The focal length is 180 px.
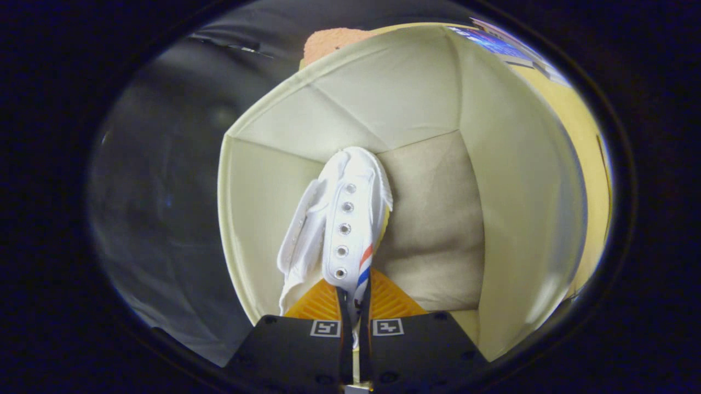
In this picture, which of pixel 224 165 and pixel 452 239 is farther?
pixel 452 239

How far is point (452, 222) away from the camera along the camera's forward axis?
188 mm

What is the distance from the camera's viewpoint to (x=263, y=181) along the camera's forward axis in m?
0.157

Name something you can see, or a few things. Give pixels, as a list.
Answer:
- white shoe (342, 219)

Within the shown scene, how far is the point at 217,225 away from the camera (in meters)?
0.331

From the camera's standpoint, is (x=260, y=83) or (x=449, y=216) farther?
(x=260, y=83)

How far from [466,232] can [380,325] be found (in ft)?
0.552

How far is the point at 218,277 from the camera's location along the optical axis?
0.982 feet

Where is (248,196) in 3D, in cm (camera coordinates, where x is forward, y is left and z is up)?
(14.2, 9.7, 0.8)

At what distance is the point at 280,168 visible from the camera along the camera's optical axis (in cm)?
17.4

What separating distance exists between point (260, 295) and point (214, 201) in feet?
1.106

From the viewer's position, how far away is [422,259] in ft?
0.680

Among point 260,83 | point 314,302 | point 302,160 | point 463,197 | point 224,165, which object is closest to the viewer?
point 314,302

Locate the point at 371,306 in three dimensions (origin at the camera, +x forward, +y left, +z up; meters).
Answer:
(0.086, -0.009, -0.067)

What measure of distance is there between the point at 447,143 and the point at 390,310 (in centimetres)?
19.9

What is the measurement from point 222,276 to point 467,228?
0.500 m

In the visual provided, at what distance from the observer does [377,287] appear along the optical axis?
0.357 ft

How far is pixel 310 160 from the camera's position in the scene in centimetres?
21.3
